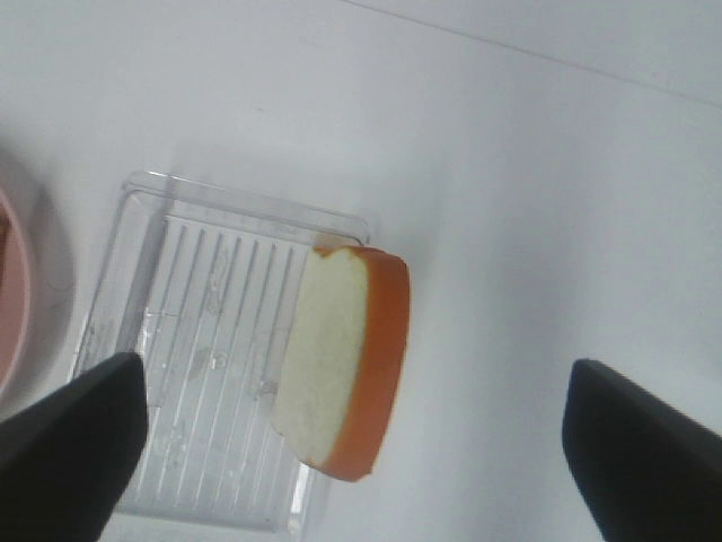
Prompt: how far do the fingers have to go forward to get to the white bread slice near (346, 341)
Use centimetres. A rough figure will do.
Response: Approximately 10cm

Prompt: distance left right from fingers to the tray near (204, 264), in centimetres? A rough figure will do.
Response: Left by 9cm

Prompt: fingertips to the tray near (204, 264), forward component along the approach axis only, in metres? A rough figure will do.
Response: Approximately 0.22m

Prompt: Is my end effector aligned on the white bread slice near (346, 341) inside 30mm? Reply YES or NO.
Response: NO

